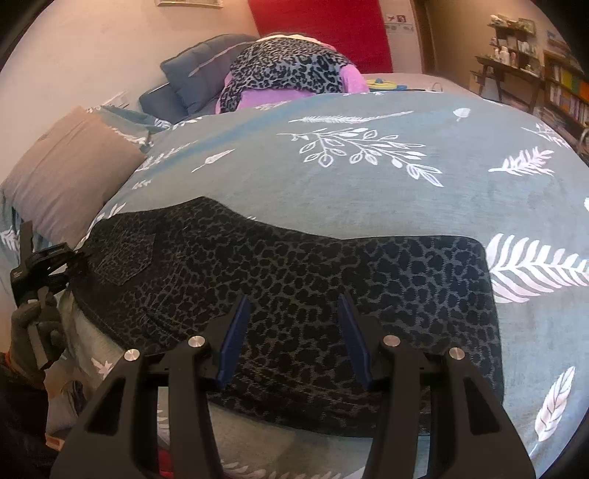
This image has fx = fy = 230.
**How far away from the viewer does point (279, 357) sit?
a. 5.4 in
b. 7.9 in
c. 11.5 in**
a

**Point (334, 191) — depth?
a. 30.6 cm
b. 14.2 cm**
a

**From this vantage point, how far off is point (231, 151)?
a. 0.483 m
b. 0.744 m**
a

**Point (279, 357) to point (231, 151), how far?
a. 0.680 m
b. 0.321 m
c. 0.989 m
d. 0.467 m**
d

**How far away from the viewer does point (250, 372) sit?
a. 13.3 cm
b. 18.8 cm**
a

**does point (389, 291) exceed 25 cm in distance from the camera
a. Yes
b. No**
b

